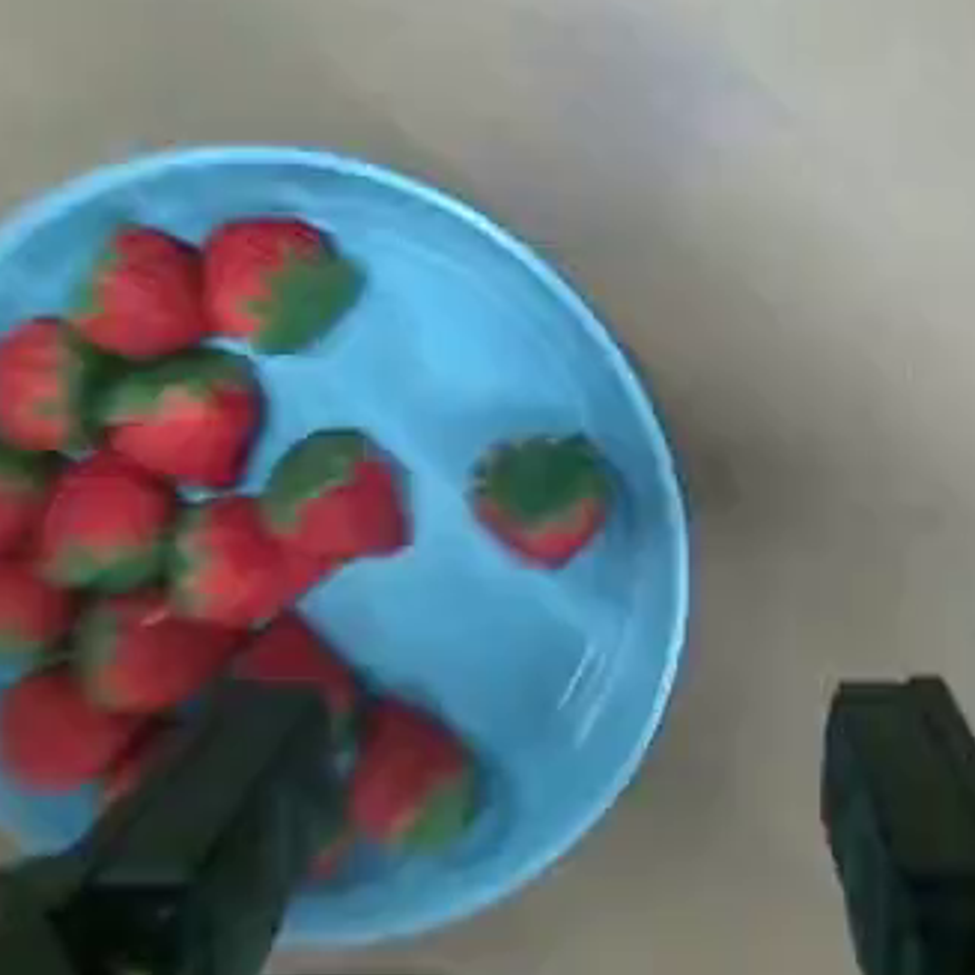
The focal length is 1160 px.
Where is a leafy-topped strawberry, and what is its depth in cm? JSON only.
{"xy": [544, 487], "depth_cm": 26.6}
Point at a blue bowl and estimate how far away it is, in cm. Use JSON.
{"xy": [469, 347], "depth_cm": 28.3}
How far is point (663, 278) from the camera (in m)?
0.284
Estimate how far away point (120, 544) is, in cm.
26.9
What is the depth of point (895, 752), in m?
0.117
